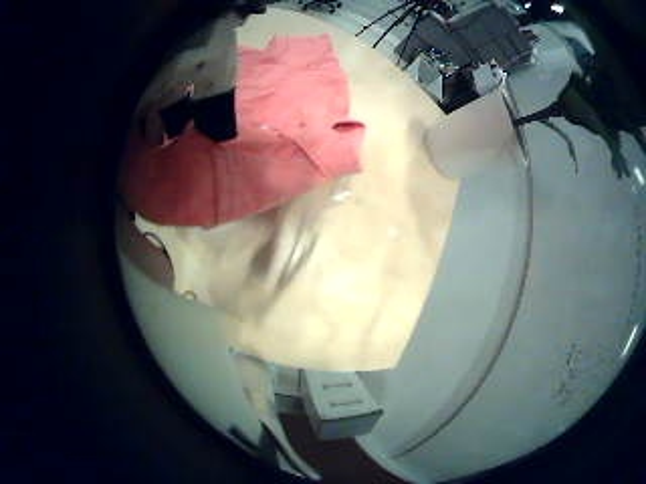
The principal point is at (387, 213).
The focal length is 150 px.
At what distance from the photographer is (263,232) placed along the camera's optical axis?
181mm

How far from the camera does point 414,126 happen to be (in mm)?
353

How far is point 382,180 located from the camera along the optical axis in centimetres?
29.4

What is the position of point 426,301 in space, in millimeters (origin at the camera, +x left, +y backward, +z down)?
(-221, -765, 499)

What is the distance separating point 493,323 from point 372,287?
0.63 meters

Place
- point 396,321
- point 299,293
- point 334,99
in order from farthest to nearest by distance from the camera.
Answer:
point 396,321
point 334,99
point 299,293

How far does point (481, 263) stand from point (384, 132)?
72.3cm

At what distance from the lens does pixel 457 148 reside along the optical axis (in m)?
0.30

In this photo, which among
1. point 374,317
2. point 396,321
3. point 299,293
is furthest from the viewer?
point 396,321

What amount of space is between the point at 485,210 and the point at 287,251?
35.25 inches

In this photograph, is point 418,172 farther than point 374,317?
Yes

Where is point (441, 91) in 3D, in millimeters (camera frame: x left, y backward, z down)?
(-448, -1014, -1023)

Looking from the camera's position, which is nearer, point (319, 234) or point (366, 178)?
point (319, 234)

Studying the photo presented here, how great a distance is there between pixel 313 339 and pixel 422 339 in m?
0.72

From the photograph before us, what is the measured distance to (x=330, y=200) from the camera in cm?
23.9

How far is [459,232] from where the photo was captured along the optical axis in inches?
32.48

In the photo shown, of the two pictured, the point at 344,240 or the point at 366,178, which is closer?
the point at 344,240

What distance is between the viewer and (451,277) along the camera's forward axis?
29.00 inches

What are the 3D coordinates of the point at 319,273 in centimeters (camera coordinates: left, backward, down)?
(11.0, -22.3, 9.8)

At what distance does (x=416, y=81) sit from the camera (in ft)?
2.89

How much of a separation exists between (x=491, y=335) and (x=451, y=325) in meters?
0.21

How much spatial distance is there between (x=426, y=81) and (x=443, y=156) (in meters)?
1.43

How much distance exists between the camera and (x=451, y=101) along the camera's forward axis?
83.9 centimetres
